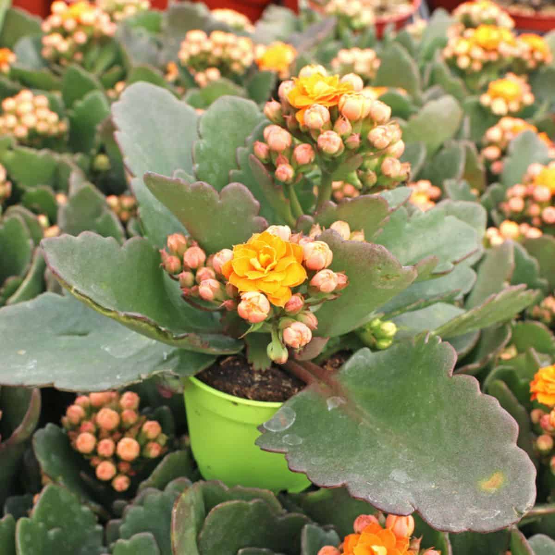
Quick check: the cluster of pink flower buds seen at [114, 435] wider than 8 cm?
no
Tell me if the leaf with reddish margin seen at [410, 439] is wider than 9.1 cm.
no
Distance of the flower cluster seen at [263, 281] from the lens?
39.6 cm
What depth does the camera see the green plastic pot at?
47.2 cm
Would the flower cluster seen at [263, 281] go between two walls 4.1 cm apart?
no
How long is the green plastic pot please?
7.0 cm
